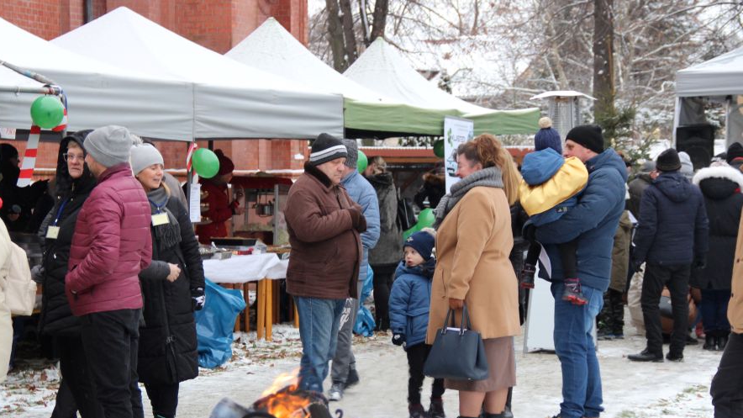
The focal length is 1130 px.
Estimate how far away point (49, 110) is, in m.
7.938
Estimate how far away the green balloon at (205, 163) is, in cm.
1068.0
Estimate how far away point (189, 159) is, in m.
10.730
